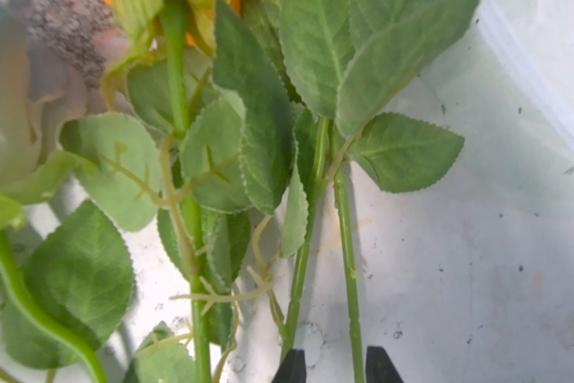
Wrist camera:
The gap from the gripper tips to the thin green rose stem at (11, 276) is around 10.4 cm.
